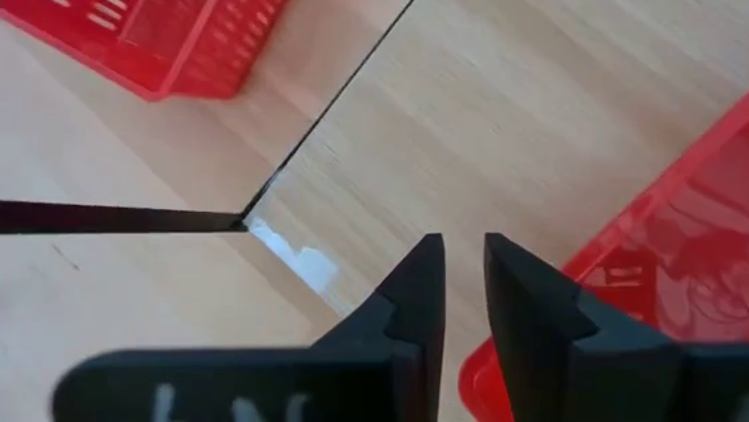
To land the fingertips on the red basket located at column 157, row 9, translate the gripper 6.6 inches left, 2.4 inches up and 6.7 inches forward.
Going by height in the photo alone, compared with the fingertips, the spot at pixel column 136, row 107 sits higher.
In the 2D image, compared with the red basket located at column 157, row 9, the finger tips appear lower.
